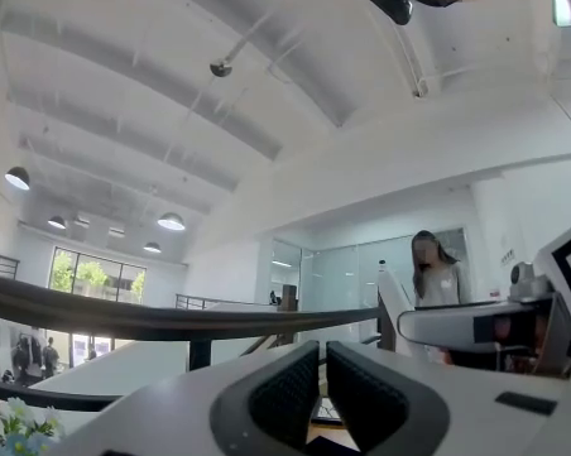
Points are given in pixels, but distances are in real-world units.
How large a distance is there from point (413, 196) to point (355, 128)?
135.1 centimetres

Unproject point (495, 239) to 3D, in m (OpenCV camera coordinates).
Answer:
(2.828, 0.068, 1.677)

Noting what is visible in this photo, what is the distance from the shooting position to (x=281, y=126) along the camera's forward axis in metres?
3.204

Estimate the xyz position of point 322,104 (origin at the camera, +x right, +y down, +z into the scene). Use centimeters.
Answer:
(47.4, -177.7, 248.1)

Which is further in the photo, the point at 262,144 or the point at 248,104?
the point at 262,144

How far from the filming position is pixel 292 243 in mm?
4581

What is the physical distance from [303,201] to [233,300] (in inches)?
102.81

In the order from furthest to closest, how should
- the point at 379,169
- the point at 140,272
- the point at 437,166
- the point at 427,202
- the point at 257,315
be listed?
the point at 140,272
the point at 427,202
the point at 379,169
the point at 437,166
the point at 257,315

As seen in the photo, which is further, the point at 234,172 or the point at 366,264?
the point at 234,172

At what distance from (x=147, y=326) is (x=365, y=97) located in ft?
10.597

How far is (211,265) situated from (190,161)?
8.628 feet

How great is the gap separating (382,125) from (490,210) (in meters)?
1.993

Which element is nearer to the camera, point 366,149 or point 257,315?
point 257,315

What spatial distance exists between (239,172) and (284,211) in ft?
6.696

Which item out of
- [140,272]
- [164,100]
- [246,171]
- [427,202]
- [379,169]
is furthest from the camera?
[140,272]

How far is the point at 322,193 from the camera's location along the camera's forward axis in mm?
2545

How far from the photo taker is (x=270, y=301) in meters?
3.658

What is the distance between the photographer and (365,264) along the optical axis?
3872mm

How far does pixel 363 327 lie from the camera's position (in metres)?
3.575

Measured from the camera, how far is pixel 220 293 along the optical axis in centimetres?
431.0

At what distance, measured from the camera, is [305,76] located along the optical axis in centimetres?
223.8

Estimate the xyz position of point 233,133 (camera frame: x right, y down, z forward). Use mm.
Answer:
(-933, -1647, 3217)

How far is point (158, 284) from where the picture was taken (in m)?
5.782
